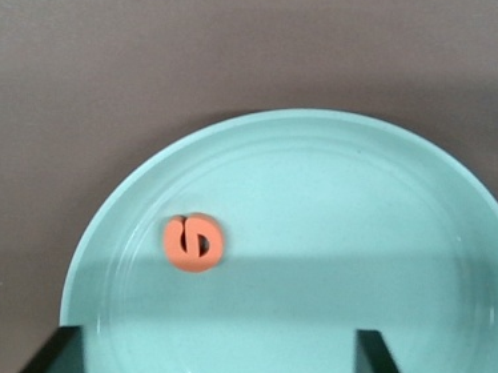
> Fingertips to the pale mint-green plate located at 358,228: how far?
Looks like 0.087 m.
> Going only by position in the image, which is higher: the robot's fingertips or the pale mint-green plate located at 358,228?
The pale mint-green plate located at 358,228 is higher in the image.
